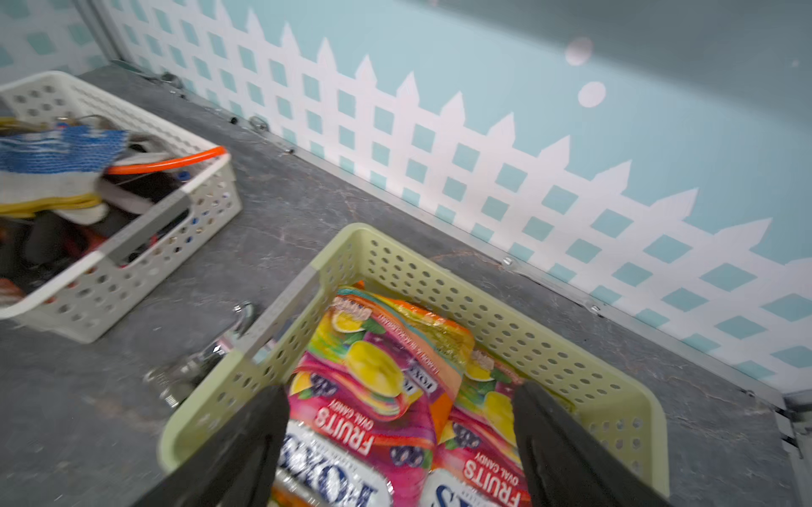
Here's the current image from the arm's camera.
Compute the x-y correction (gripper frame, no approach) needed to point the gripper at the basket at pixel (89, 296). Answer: 269 mm left, 58 mm down.
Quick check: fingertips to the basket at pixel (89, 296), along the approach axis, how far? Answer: 135 mm.
